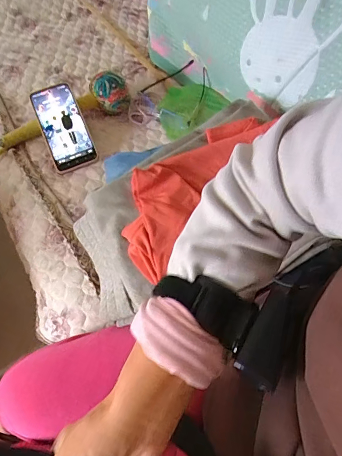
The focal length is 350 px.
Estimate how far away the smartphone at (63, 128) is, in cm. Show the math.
Edge pixels: (47, 87), (79, 167)
Real size across the view ~ 15.9 cm
Size in the image = sqrt((79 - 47)**2 + (167 - 87)**2) = 86 px
Distance from the camera = focal length * real size / size in the image = 350 * 15.9 / 86 = 64.7 cm
